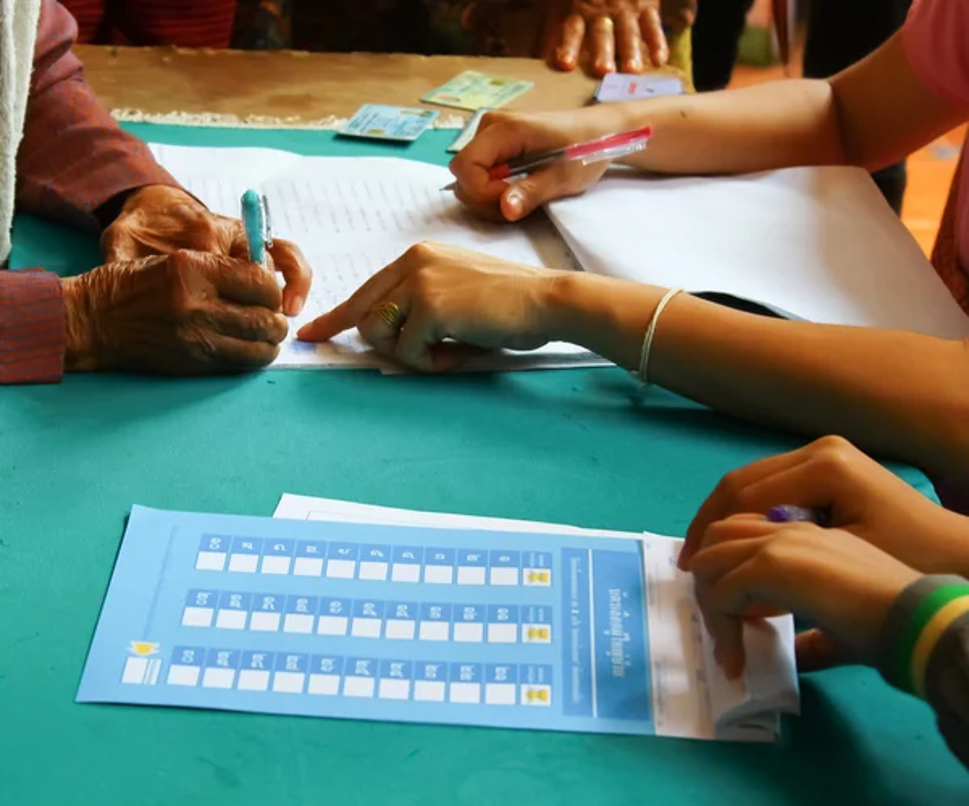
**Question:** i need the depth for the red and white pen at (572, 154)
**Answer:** 1098 mm

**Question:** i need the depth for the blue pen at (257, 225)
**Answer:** 951 mm

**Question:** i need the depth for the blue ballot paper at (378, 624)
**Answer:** 796 mm

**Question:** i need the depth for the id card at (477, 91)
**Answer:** 1317 mm

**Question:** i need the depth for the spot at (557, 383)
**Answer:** 967 mm

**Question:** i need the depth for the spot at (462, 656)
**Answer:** 785 mm

